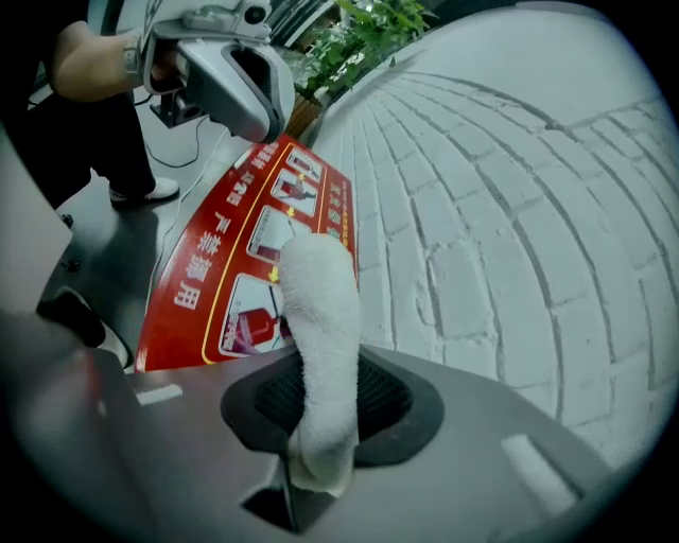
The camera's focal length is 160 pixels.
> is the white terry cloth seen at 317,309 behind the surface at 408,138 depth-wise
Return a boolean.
False
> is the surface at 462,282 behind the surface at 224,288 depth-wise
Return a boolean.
True
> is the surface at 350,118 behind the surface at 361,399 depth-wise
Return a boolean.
True
